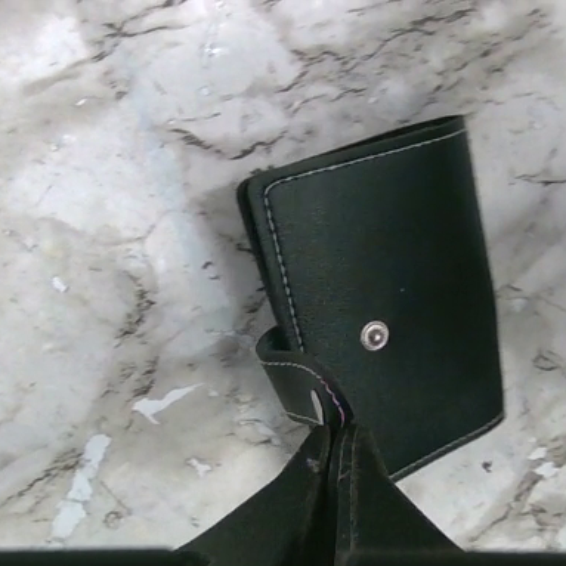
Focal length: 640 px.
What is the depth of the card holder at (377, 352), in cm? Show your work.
Physical span ≈ 10.3 cm
Opposite edges: (346, 147), (401, 475)
Span in the image = sqrt((401 - 346)^2 + (475 - 147)^2) = 333 px
Distance = focal length * physical span / span in the image = 640 * 10.3 / 333 = 19.8 cm
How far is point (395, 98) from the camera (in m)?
0.19
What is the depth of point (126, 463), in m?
0.19
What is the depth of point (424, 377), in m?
0.20
